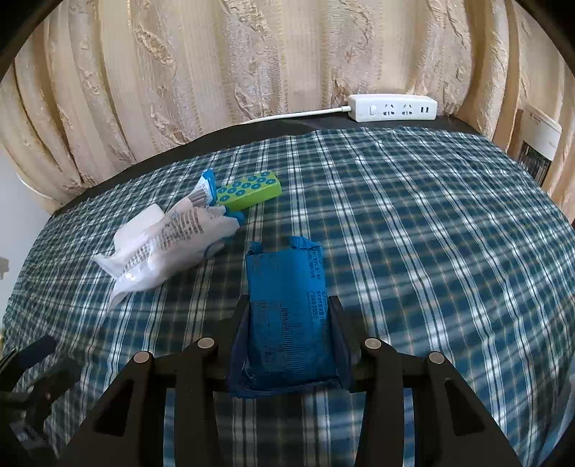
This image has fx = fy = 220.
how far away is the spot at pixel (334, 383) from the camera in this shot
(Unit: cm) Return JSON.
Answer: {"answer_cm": 9.8}
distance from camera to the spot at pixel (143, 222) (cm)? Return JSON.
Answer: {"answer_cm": 17.3}
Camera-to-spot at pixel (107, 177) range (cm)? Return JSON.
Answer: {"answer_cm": 37.7}
